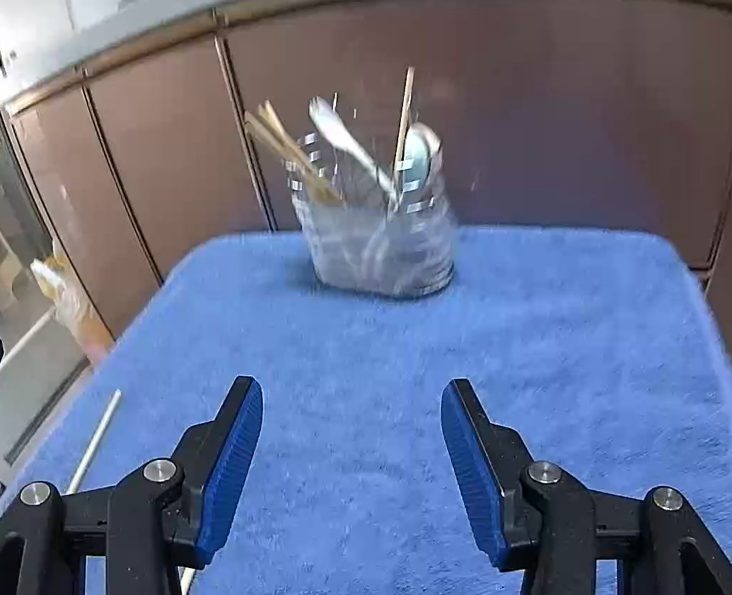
the white spoon seen at (353, 143) distance from point (593, 361): 10.2 inches.
point (542, 5) distance from point (144, 334): 20.1 inches.
point (660, 555) distance from point (454, 171): 16.8 inches.
point (506, 123) distance from point (315, 33): 8.3 inches.
depth margin the white spoon seen at (353, 143) over point (660, 555): 11.6 inches.
